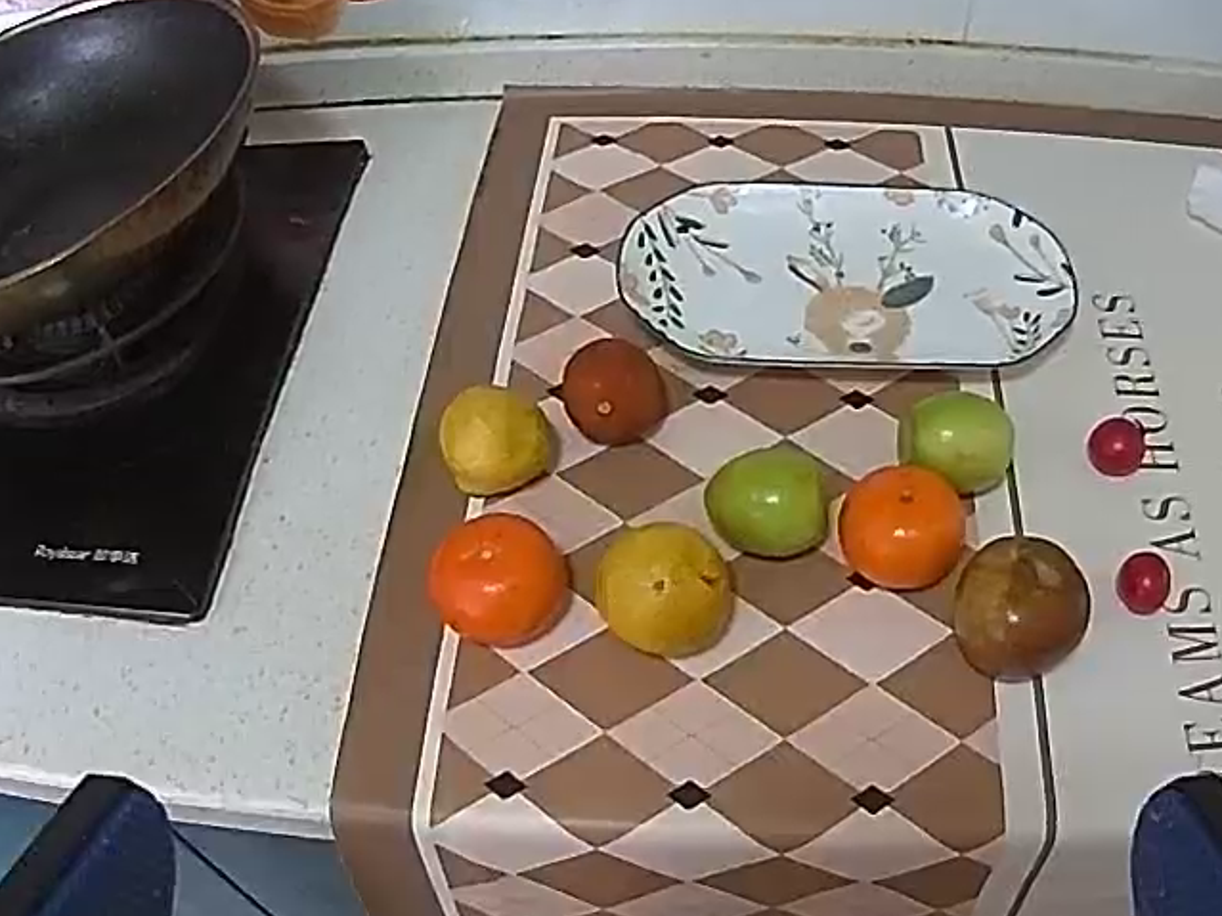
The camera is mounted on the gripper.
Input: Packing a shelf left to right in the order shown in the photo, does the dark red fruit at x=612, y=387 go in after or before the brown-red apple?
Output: before
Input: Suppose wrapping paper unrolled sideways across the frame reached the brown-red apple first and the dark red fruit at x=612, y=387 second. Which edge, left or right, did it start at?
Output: right
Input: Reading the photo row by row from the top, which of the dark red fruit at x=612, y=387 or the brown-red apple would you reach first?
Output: the dark red fruit
